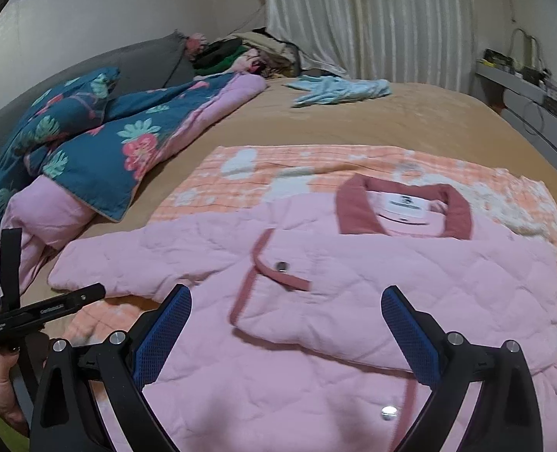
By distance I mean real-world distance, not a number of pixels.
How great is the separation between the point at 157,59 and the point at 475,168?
1.978 m

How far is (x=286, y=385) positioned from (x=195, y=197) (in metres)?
0.429

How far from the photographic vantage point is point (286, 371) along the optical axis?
203 millimetres

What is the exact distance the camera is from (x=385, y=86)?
3.080 feet

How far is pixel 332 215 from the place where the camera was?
0.358 metres

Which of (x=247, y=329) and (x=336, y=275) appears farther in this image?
(x=336, y=275)

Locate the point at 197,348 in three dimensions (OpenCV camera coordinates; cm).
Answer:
(-9.0, 13.5, 22.6)

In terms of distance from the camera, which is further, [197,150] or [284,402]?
[197,150]

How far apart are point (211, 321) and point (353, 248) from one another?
0.619 ft

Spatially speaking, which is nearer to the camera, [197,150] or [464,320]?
[464,320]

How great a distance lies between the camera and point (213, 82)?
39.20 inches

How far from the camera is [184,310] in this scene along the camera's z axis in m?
0.102

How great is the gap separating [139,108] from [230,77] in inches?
23.27

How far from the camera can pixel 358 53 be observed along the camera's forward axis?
1851mm

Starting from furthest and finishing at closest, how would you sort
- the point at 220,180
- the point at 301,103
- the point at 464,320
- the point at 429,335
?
the point at 301,103 > the point at 220,180 > the point at 464,320 > the point at 429,335

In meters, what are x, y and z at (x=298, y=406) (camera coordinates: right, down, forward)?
(0.017, 0.167, 0.173)

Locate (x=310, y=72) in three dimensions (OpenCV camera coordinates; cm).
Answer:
(31.4, -154.6, 201.7)

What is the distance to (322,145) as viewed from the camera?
58.8 centimetres

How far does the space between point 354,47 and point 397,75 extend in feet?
1.742

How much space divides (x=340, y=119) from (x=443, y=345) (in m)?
0.779

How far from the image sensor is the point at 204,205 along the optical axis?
480mm

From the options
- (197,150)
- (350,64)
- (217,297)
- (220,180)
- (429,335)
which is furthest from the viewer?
(350,64)

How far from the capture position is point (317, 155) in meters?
0.545
